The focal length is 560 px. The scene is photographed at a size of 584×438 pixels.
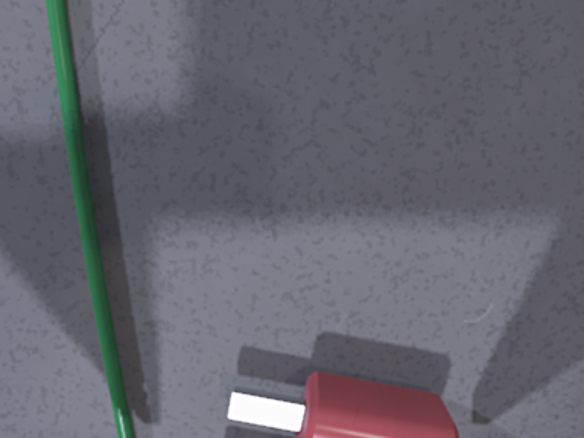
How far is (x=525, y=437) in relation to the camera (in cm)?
14.1

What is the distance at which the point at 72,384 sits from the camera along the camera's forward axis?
0.141m

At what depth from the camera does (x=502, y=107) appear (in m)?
0.129

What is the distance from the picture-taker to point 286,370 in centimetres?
13.9

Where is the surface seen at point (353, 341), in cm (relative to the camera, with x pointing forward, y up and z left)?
(13.8, -3.1, -1.5)

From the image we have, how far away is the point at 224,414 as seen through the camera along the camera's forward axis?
0.141m

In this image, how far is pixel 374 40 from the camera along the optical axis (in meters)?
0.128

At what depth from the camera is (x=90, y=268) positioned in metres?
0.132

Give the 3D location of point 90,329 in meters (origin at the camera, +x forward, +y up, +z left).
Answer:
(0.139, -0.028, 0.051)

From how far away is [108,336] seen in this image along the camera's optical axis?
135 mm

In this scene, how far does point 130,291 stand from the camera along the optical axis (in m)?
0.137
